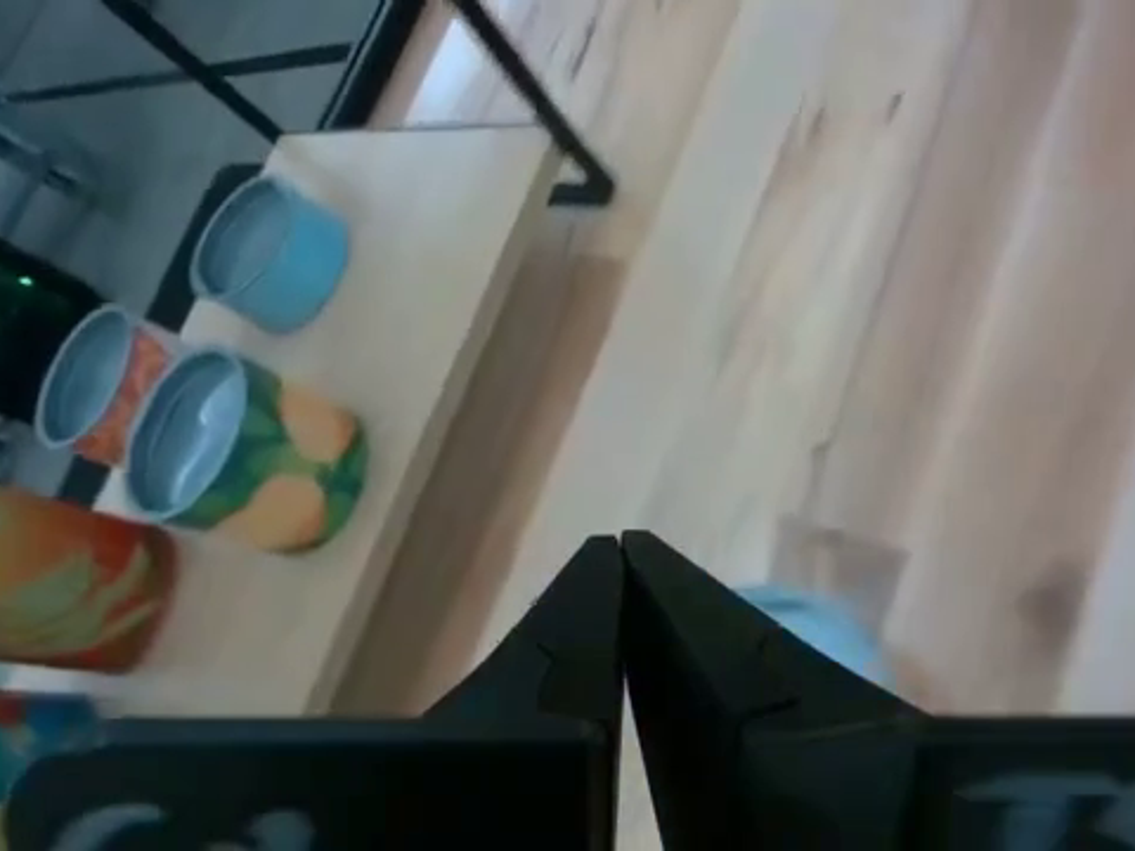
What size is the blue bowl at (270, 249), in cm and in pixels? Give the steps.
Physical size ≈ 5.9 cm
Edges: (241, 314), (303, 195)
Size in pixels = sqrt((303 - 241)^2 + (314 - 195)^2) = 134 px
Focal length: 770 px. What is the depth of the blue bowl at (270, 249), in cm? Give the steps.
Depth = focal length * physical size / size in pixels = 770 * 5.9 / 134 = 33.9 cm
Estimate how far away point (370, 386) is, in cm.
30.8
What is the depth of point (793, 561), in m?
0.242
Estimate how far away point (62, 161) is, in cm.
269.8
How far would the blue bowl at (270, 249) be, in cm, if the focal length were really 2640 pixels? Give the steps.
Depth = focal length * physical size / size in pixels = 2640 * 5.9 / 134 = 116.2 cm
